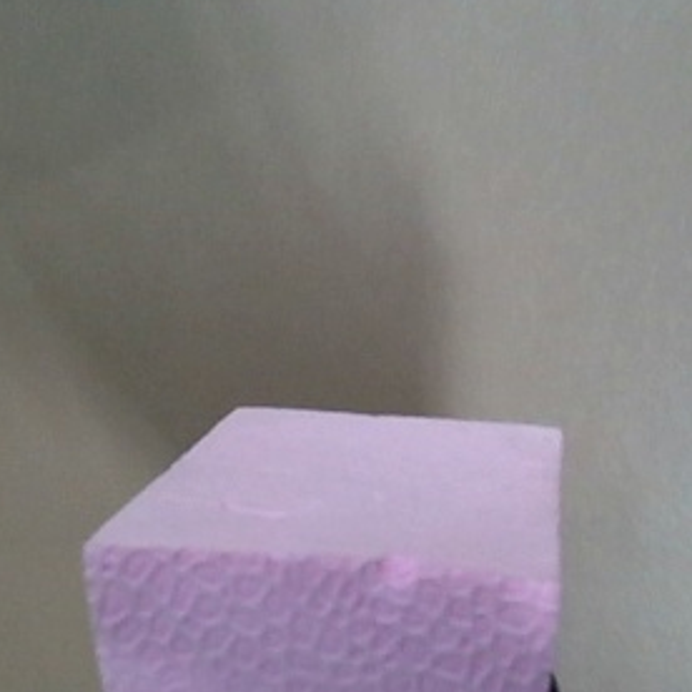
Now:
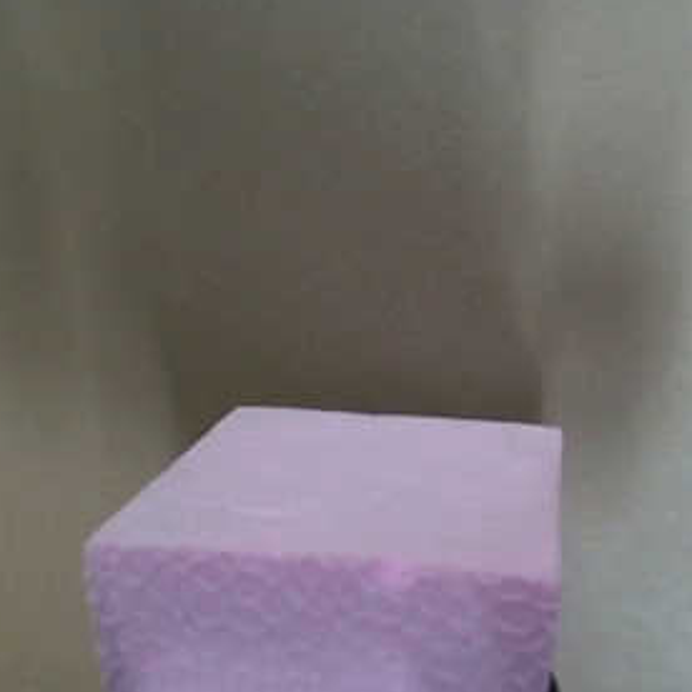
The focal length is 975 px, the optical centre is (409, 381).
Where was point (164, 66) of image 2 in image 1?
[10, 599]
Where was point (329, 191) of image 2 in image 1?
hidden
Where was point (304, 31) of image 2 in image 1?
hidden
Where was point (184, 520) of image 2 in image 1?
moved
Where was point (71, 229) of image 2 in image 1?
out of view
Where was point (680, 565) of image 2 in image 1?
out of view
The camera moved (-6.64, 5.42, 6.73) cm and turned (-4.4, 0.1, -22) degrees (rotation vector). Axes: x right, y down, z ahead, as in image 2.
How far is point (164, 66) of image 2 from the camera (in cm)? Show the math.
In image 1: (10, 599)
Lens distortion: small
Corrected for the turn = (10, 599) rotated by (4.4, -0.1, 22) degrees = (-27, 360)
Shift in y = 360 − 66 = 294 px
Pixels from centre = 360 − 381 = -21 px
Depth = (focal length × move down − pixels from centre × move ahead) ÷ shift = (975 × 5.42 − (-21) × 6.73) ÷ 294 = (5284.5 − (-141.33)) ÷ 294 = 5425.83 ÷ 294 = 18.5 cm
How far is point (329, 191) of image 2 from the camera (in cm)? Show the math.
In image 1: hidden, so can't triangulate
Depth by eye ≈ 18.4 cm
